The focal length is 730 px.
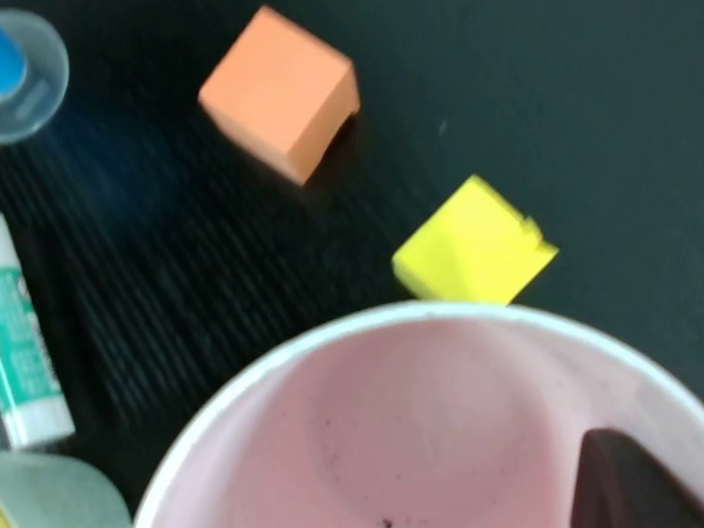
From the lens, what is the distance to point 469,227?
234 mm

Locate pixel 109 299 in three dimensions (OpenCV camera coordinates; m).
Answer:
(-0.085, 0.013, 0.255)

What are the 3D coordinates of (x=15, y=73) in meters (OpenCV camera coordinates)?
(-0.119, -0.067, 0.261)

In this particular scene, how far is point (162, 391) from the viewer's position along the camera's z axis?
0.249 meters

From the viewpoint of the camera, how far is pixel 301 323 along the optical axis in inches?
9.79

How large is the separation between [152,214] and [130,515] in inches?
4.03

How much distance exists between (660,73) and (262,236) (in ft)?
0.478

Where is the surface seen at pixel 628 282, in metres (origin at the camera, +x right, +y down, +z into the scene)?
(0.090, 0.006, 0.242)

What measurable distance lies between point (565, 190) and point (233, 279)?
117 millimetres

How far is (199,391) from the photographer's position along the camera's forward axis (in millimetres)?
248

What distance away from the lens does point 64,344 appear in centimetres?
25.4

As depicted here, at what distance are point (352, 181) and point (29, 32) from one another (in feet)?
0.428

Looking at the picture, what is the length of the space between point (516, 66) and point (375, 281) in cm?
8.9

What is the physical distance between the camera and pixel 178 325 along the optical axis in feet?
0.827

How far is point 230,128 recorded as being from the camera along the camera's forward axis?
0.805ft

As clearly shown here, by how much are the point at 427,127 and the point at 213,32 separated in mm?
85

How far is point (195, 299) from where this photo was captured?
25.3 centimetres

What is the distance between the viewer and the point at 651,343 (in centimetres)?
24.3
